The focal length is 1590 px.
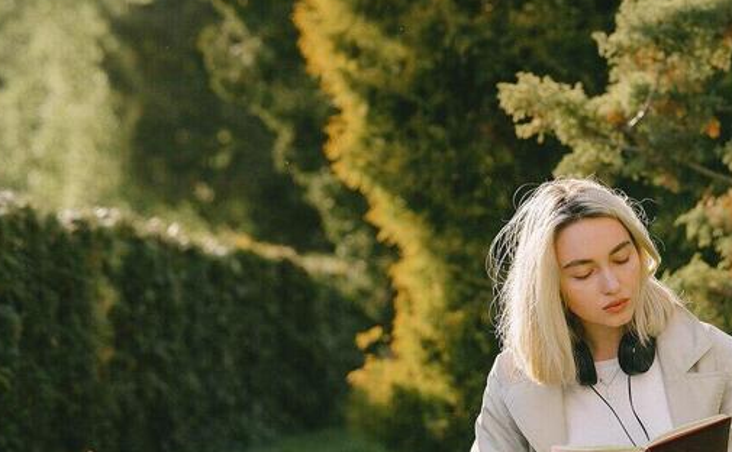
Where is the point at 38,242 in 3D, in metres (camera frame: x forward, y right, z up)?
(10.29, -2.05, -0.10)

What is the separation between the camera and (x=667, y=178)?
815 cm

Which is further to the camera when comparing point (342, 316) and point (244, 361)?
point (342, 316)

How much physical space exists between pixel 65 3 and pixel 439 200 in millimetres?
17879

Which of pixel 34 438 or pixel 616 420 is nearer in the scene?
pixel 616 420

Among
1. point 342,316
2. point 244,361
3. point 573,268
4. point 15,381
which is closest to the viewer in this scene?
point 573,268

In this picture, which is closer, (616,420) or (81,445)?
(616,420)

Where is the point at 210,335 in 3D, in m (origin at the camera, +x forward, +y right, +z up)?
(15.06, -1.43, -1.02)

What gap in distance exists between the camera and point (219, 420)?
1536 cm

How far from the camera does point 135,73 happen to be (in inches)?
1076

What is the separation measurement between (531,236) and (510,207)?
633 centimetres

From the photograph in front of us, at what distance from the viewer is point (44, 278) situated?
1043cm

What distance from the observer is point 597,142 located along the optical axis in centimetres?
814

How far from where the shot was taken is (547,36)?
11.3 meters

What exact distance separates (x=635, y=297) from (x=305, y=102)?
49.6ft

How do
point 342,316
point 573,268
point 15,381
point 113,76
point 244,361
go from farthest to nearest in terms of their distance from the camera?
point 113,76 → point 342,316 → point 244,361 → point 15,381 → point 573,268

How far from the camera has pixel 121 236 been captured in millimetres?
12323

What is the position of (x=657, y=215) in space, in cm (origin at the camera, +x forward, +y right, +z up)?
(1092, 202, 7)

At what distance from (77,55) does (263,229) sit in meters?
5.80

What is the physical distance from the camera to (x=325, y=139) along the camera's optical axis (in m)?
20.1

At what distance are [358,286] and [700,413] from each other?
15755mm

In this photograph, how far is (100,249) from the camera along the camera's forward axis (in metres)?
11.6

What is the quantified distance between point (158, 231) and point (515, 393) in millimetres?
8619
